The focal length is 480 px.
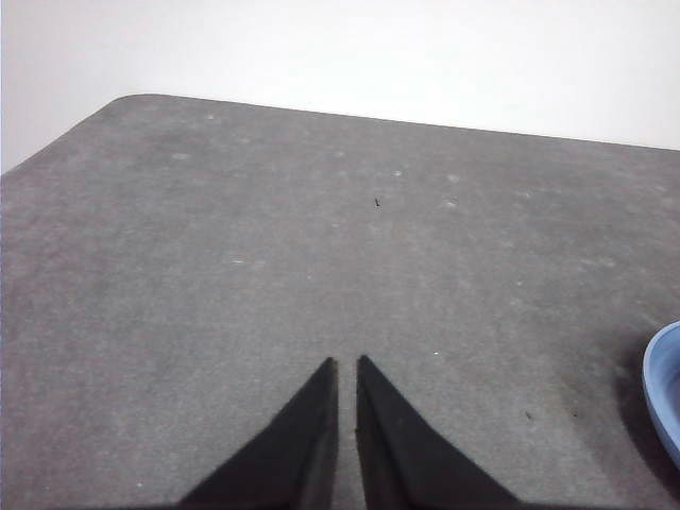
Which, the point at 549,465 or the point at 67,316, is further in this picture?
the point at 67,316

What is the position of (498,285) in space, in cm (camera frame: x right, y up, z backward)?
(11.8, -2.3, -37.8)

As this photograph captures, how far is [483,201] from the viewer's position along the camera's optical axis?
20.03 inches

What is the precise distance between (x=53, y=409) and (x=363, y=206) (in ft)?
1.001

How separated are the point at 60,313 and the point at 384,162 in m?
0.381

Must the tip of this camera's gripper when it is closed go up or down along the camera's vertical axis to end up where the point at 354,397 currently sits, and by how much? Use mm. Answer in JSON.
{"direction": "down", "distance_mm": 49}

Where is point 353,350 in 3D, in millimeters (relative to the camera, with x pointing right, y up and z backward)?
(3, -59, -300)

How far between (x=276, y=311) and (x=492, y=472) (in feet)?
0.528

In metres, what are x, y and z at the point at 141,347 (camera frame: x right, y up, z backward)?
(-0.120, -0.054, -0.281)

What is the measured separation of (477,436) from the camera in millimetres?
256

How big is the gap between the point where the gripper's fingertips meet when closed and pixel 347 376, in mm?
162

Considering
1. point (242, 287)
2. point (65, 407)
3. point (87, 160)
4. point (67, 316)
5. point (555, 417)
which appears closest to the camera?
point (65, 407)

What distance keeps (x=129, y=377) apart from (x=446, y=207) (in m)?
0.333

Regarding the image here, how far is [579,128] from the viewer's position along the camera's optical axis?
729 mm

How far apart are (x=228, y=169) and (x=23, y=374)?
0.970 feet

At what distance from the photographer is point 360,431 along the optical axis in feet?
0.367

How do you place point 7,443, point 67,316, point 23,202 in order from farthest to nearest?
point 23,202, point 67,316, point 7,443

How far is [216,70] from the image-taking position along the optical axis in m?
0.674

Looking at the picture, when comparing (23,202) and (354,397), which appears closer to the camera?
(354,397)

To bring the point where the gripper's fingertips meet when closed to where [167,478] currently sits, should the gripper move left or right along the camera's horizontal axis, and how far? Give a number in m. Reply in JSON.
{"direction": "left", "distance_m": 0.082}

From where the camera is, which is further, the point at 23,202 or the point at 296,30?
the point at 296,30

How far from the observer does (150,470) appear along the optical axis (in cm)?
21.9

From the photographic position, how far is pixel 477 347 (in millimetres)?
315

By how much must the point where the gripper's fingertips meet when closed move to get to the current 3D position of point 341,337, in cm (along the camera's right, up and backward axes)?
(-0.5, -2.3, -18.5)

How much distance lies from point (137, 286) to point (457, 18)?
0.541 metres

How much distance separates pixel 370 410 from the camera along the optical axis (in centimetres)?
9.5

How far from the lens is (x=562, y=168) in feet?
2.042
